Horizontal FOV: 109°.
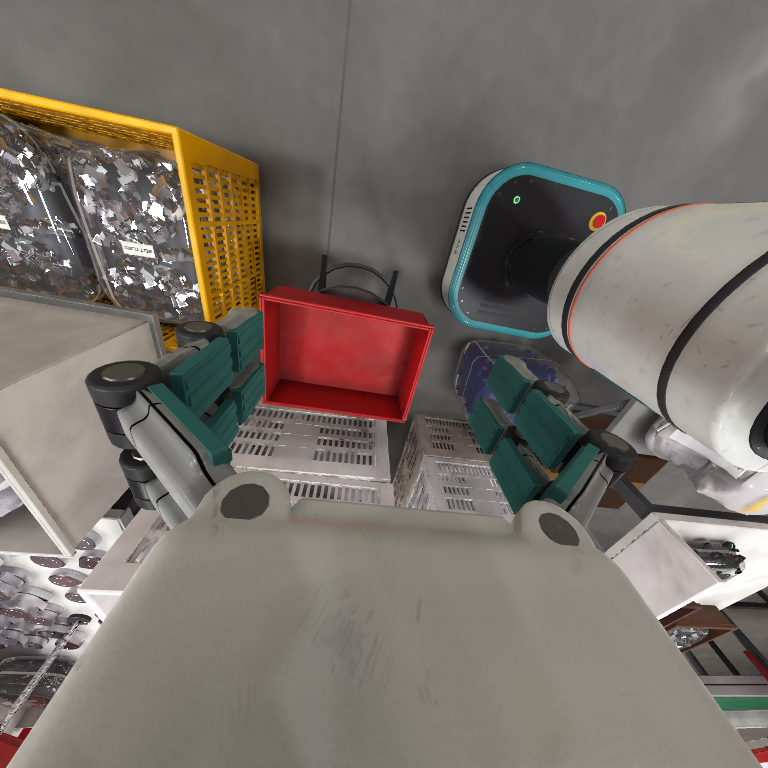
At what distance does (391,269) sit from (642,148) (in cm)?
87.3

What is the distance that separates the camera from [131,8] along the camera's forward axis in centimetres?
68.1

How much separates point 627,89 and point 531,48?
0.317m

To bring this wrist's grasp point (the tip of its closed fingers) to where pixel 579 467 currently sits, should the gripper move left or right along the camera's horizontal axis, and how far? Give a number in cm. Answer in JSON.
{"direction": "right", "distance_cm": 5.8}

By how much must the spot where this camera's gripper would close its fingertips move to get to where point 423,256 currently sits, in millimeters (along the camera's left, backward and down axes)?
(-149, -858, -467)

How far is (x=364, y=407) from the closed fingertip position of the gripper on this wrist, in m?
0.556

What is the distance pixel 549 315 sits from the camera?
56.2cm

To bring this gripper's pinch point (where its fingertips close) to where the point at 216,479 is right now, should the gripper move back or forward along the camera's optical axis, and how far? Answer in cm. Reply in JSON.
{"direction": "back", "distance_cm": 9.2}

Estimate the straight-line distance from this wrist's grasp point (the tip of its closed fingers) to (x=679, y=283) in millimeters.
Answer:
418

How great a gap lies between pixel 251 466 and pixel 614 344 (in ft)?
2.728

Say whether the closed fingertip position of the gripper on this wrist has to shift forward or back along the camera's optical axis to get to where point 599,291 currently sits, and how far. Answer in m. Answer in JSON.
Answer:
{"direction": "forward", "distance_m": 0.282}

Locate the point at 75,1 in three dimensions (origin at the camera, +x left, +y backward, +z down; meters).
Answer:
(0.764, -0.672, -0.948)

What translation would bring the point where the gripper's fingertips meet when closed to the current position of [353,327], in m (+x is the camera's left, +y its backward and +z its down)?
(0.072, -0.515, -0.132)

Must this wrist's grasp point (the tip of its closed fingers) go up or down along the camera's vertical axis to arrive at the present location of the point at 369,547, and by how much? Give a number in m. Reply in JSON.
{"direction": "down", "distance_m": 0.032}

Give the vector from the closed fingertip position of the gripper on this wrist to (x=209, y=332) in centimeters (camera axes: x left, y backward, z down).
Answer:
(6.0, 5.1, -1.3)

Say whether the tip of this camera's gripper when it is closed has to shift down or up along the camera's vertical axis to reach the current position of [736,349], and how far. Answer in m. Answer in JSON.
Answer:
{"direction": "up", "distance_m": 0.028}

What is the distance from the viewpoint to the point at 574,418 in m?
0.102

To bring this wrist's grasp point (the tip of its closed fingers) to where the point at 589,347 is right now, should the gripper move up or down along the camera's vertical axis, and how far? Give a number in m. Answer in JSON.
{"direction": "up", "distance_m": 0.057}

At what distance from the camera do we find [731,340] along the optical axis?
0.272 m

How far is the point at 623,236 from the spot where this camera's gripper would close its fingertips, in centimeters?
52.3
